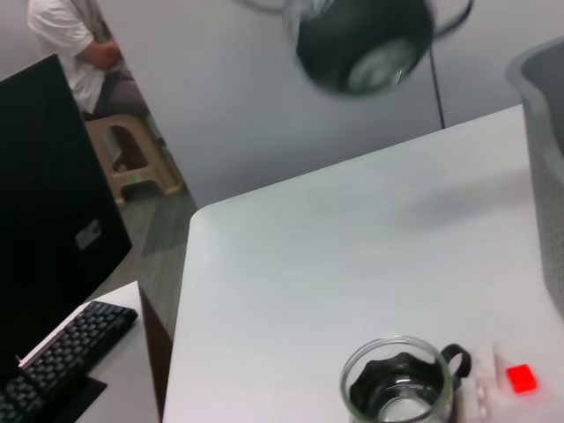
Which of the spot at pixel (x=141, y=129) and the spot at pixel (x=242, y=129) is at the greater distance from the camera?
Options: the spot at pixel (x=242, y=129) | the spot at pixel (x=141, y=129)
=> the spot at pixel (x=141, y=129)
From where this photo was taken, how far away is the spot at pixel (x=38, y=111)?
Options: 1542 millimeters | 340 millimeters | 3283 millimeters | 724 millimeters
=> 724 millimeters
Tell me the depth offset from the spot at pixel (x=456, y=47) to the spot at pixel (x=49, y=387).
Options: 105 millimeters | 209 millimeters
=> 105 millimeters
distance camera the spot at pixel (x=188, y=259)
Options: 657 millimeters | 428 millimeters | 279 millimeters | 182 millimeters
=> 657 millimeters
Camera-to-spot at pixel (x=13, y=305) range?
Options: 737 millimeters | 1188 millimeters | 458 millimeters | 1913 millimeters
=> 737 millimeters
